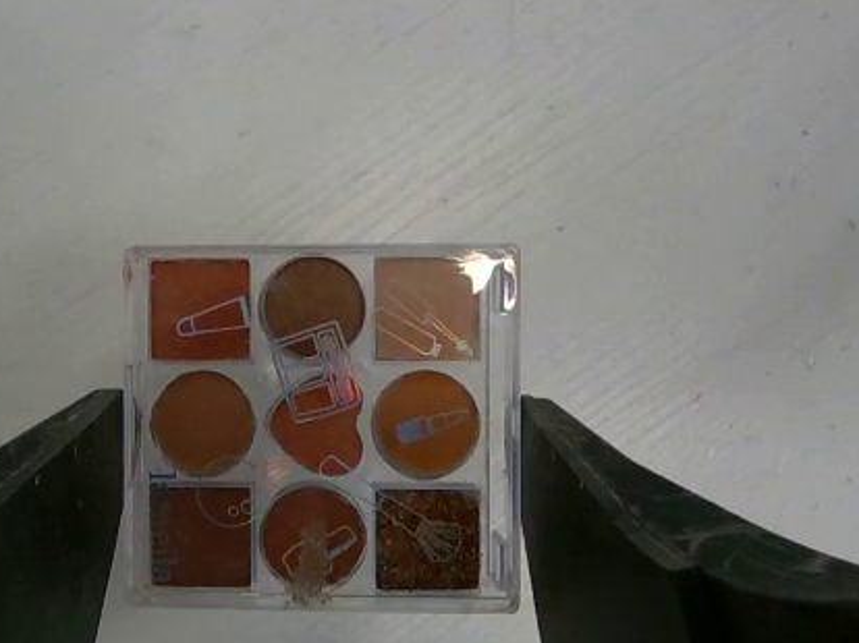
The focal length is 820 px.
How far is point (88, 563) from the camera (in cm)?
12.4
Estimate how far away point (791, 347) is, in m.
0.253
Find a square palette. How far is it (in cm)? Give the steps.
Location: (322, 393)
Edges: (129, 429), (517, 429)
Size in the image = 517 - 129 = 388 px
True size ~ 6.4 cm
Distance from the camera = focal length * true size / size in the image = 820 * 6.4 / 388 = 13.5 cm
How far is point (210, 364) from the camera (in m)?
0.133
